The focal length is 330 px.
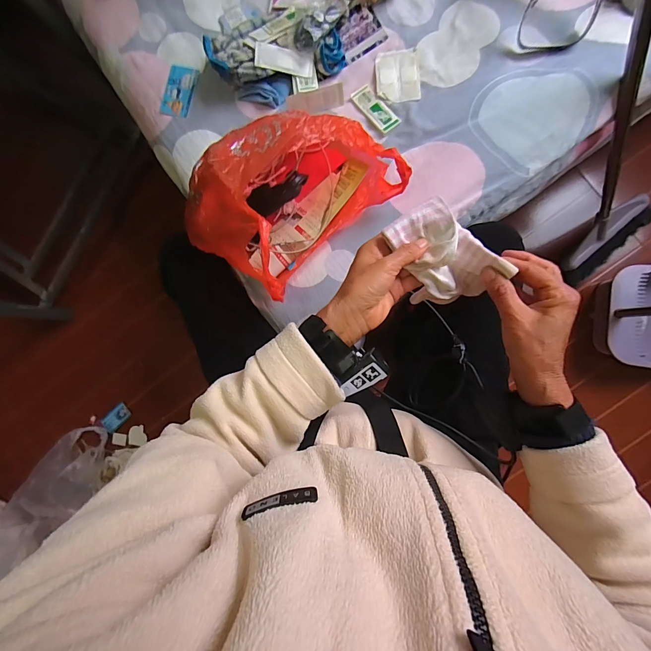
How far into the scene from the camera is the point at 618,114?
0.488m

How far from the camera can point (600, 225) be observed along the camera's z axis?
718mm

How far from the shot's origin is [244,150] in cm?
40.7

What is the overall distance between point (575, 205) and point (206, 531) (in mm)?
1072

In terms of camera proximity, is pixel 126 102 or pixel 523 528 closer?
pixel 523 528

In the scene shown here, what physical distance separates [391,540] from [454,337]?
13.51 inches

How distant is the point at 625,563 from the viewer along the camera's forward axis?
0.886ft

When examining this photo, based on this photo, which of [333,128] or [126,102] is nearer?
[333,128]

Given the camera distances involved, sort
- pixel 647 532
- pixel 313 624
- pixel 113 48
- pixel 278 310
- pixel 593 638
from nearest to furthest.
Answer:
1. pixel 313 624
2. pixel 593 638
3. pixel 647 532
4. pixel 278 310
5. pixel 113 48

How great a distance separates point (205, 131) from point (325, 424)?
1.661 ft

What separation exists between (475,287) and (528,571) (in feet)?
0.915

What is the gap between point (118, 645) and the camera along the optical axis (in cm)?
10.4

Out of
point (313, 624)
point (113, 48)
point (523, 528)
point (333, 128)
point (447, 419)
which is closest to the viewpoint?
point (313, 624)

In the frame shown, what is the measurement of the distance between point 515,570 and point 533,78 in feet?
1.965

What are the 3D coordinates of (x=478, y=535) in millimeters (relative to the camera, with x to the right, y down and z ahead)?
(78, 106, 168)

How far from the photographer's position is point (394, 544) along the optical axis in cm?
16.7

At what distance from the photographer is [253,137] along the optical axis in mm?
412

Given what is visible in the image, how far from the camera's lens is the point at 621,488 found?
0.281 metres

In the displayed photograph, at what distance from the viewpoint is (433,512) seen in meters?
0.177

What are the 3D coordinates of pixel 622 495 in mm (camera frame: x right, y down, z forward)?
(251, 144, 280)

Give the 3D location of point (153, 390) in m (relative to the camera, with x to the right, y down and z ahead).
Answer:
(-0.552, 0.210, 1.066)

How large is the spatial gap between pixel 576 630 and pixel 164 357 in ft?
3.734

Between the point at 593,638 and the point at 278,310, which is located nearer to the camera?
the point at 593,638
